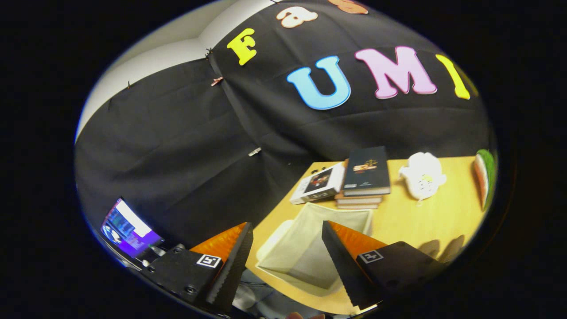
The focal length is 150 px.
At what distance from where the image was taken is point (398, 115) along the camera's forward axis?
52.3 cm

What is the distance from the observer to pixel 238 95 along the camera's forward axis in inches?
37.85

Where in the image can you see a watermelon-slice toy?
(485,177)

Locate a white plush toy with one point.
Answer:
[423, 177]

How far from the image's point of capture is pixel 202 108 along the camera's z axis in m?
0.881

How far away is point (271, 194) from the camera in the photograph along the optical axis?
110.9 cm

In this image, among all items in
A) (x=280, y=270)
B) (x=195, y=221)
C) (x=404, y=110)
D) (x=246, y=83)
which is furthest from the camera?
(x=246, y=83)

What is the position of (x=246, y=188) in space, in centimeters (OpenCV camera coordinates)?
(-30.0, 19.3, 101.2)

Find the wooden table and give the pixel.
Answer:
(425, 217)

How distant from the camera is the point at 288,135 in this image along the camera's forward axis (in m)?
0.956

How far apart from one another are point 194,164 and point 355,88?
107.1cm

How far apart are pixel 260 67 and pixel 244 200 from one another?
1071 millimetres

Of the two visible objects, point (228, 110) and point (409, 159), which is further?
point (228, 110)

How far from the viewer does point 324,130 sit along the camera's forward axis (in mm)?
806

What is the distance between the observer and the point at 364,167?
0.487 metres

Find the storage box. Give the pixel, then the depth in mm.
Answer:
(310, 248), 390 mm

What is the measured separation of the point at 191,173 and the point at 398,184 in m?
1.125

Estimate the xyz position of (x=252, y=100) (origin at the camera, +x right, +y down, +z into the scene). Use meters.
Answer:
(-0.246, -0.523, 0.916)

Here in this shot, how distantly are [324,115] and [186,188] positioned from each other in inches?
38.79

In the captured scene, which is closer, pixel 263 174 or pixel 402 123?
pixel 402 123

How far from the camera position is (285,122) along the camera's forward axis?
89.8 centimetres
